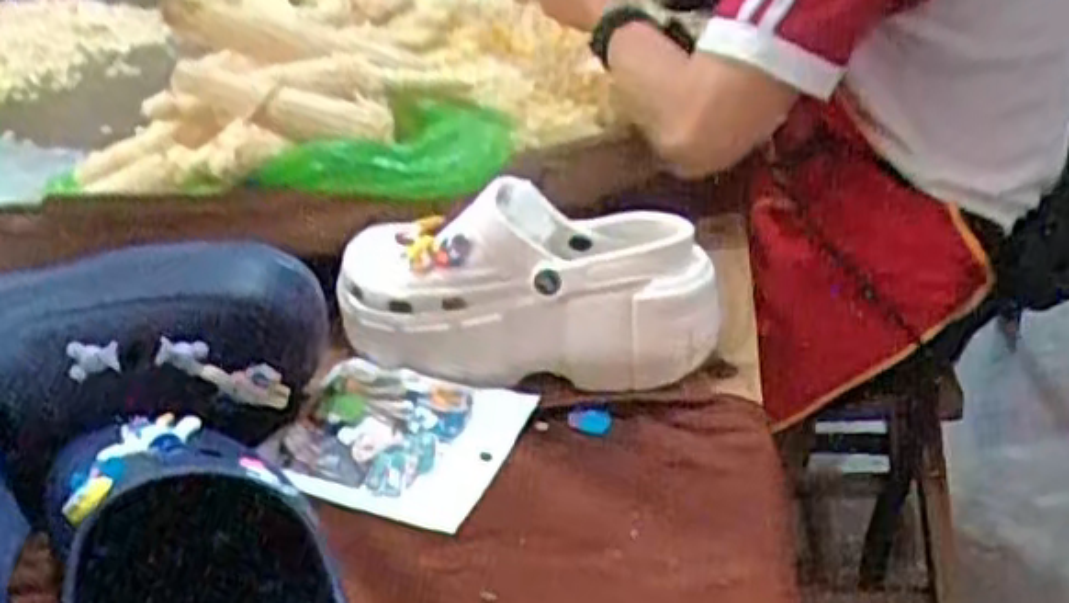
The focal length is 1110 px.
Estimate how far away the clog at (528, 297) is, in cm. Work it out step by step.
Opposite edges: (337, 276), (718, 295)
Physical size ~ 23.9 cm
Size in pixels = sqrt((718 - 337)**2 + (295 - 276)**2) = 381 px
Distance = focal length * physical size / size in pixels = 1110 * 23.9 / 381 = 69.6 cm
